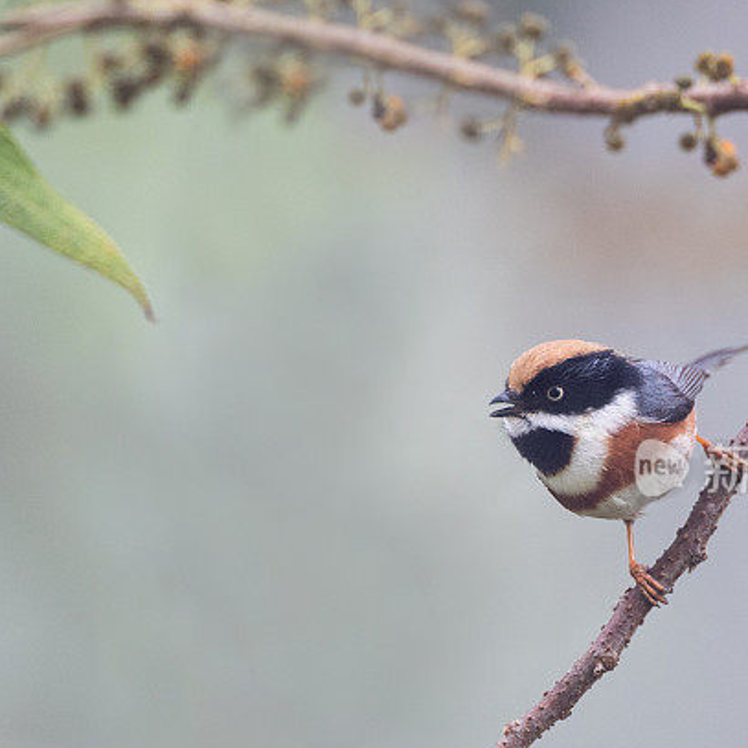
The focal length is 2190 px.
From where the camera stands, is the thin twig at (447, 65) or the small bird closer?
the small bird
